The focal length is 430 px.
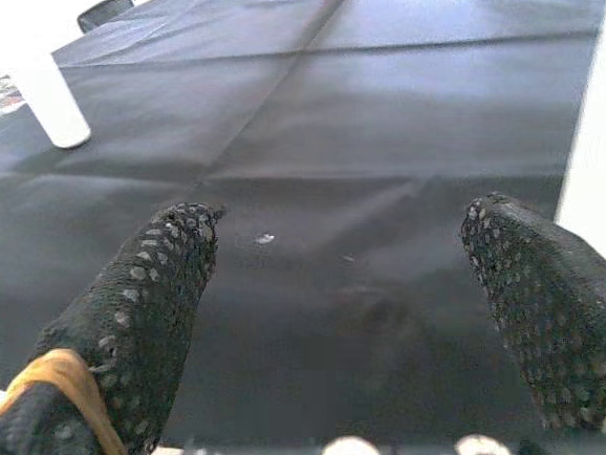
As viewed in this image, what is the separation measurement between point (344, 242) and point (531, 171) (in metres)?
0.09

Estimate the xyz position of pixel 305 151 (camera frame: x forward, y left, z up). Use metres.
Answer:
(0.250, -0.002, 0.045)

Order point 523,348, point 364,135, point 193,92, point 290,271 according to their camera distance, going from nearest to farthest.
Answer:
point 523,348
point 290,271
point 364,135
point 193,92

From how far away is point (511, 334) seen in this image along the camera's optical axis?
0.272ft

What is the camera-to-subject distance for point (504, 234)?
85 mm

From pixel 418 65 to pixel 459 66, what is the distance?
29mm

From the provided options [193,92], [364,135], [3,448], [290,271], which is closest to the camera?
[3,448]

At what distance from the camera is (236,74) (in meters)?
0.37

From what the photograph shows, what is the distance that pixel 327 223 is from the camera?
19.8 centimetres

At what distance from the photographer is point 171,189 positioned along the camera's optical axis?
0.25m

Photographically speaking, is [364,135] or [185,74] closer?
[364,135]

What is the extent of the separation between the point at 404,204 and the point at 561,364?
0.436ft

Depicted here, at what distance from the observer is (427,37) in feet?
1.15

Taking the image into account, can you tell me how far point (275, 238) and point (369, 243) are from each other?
0.04 m

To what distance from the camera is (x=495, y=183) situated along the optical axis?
0.19 m

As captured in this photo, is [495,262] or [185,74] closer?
[495,262]

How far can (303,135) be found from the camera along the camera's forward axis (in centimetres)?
26.4

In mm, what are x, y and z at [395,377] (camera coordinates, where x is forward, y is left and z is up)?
(139, -30, -49)

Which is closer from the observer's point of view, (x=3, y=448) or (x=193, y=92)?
(x=3, y=448)

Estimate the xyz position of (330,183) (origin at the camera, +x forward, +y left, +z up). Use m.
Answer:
(0.220, -0.014, 0.023)

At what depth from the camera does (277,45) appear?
410 mm

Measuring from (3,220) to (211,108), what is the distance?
0.520ft
